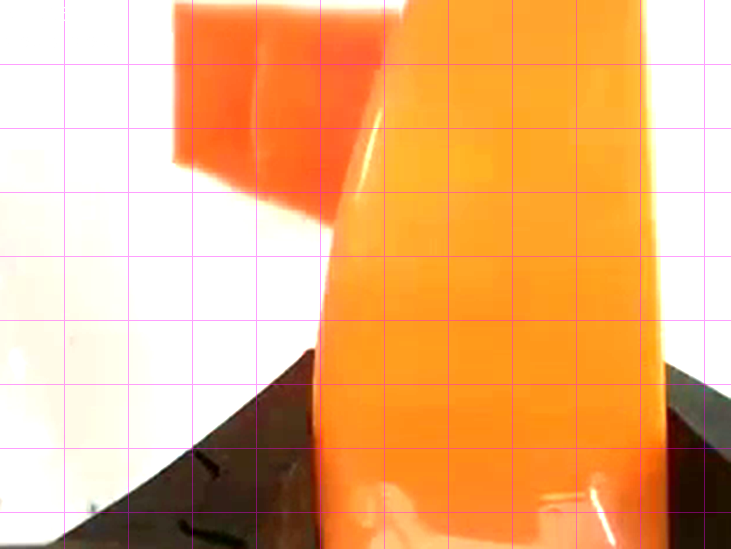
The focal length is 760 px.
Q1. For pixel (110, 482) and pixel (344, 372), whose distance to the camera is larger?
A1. Pixel (110, 482) sits farther back.

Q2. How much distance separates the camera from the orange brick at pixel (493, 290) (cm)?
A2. 7.6 centimeters or so.

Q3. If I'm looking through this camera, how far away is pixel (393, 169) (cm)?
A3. Roughly 7.9 centimeters from the viewpoint.

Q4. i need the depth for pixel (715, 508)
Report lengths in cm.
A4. Roughly 7.0 centimeters from the viewpoint.

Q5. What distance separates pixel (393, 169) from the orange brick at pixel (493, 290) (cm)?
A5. Close to 1.6 centimeters.

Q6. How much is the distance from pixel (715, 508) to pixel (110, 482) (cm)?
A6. Close to 15.8 centimeters.

